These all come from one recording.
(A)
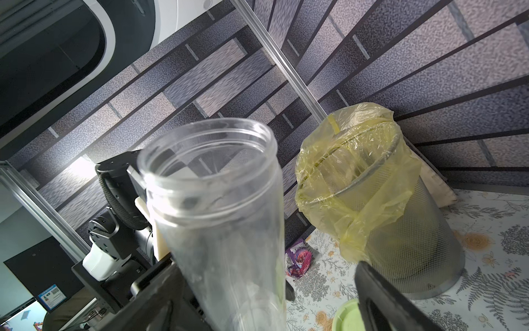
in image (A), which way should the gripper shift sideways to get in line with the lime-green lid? right
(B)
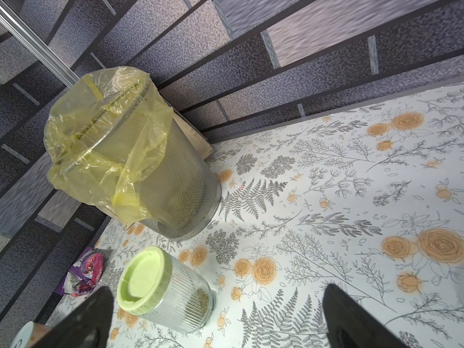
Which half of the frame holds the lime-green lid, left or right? left
